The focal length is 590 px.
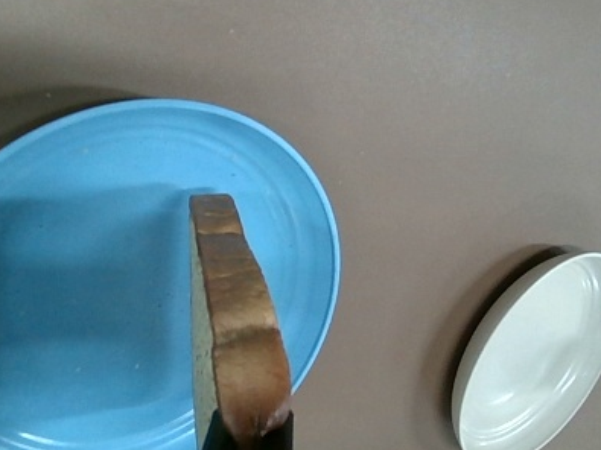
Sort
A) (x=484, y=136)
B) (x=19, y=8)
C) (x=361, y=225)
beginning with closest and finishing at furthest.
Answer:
(x=19, y=8)
(x=361, y=225)
(x=484, y=136)

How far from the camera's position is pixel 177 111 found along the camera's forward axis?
245 mm

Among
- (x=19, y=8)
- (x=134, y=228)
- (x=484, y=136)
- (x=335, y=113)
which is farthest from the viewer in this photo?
(x=484, y=136)

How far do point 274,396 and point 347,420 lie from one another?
0.28 metres

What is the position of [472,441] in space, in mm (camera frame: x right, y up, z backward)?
(142, -179, -490)

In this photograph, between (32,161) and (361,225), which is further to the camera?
(361,225)

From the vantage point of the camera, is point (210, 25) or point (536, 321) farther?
point (536, 321)

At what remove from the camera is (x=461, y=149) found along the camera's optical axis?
0.38 metres

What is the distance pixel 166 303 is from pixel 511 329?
0.31 m

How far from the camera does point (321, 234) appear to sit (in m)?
0.31

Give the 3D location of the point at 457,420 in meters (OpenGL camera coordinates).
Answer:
(0.119, -0.148, -0.450)

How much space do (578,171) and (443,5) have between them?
207mm

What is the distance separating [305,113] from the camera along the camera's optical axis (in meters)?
0.30

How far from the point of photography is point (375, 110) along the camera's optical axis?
1.064 ft

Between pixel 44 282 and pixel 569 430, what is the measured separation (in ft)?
1.91

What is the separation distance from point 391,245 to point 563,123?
0.17 meters

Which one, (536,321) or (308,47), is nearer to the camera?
(308,47)

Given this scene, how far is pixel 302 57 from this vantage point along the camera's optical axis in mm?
286

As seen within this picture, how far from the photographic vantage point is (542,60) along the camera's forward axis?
1.270ft

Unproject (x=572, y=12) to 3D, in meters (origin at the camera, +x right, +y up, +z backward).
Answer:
(0.179, 0.139, -0.387)

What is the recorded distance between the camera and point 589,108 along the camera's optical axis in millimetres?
436

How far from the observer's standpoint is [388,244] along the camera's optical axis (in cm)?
36.8

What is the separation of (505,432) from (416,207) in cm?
27.2
